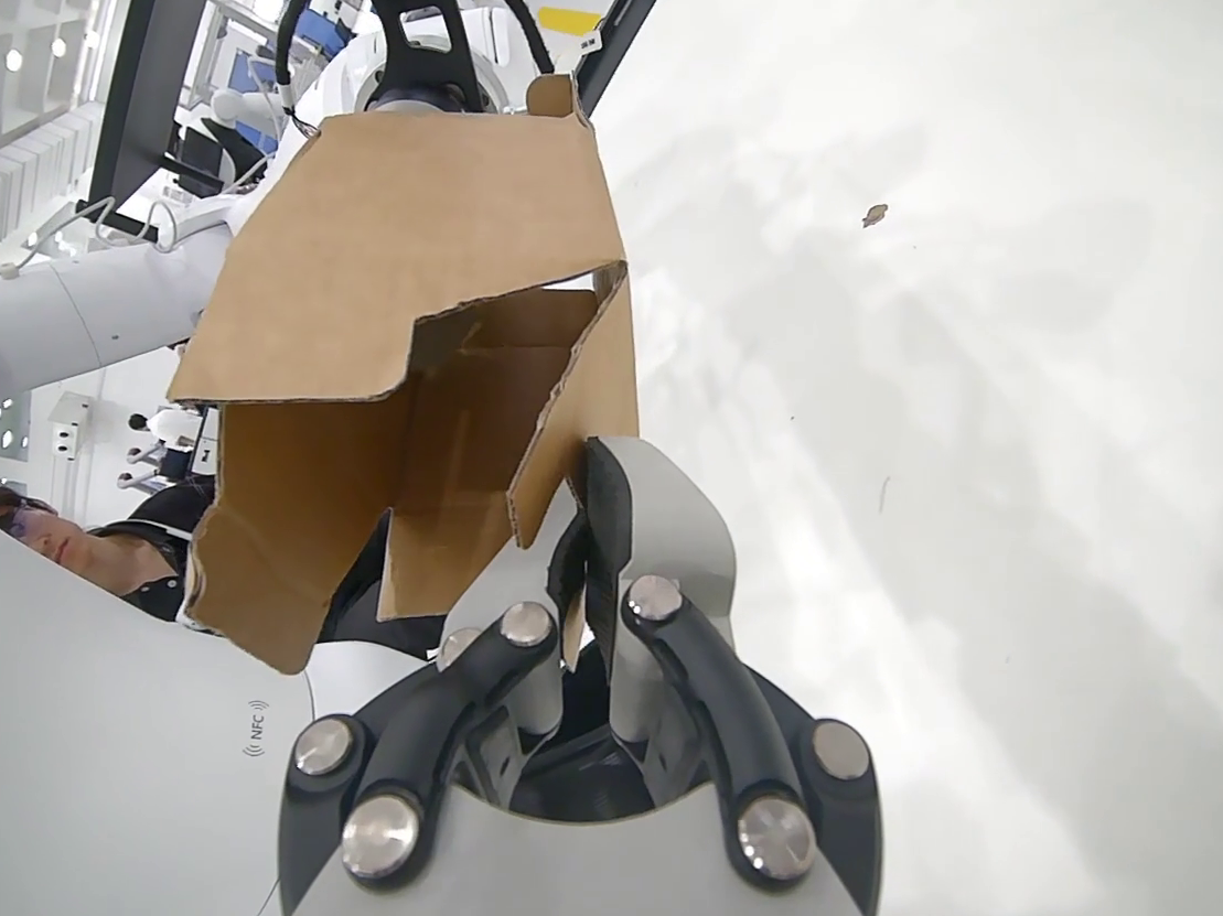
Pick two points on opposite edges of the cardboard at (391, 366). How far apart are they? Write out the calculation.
Physical size ~ 14.8 cm
Edge pixels: (343, 116), (439, 612)
Size in pixels = sqrt((439 - 343)**2 + (612 - 116)**2) = 505 px
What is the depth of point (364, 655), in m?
0.43
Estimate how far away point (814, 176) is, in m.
0.33
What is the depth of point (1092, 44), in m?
0.21
